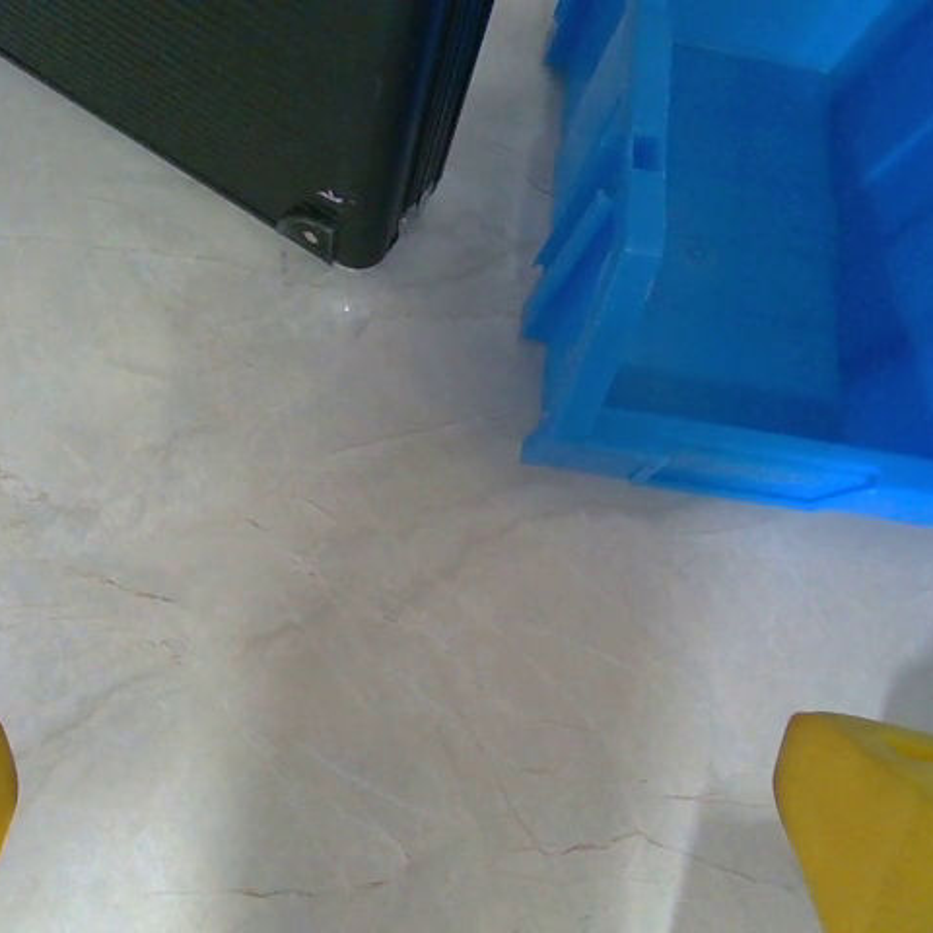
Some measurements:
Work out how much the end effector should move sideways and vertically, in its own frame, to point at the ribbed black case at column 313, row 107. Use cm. 2.1 centimetres left, then 7.0 centimetres up
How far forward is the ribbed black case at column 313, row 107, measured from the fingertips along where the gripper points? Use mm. roughly 170 millimetres
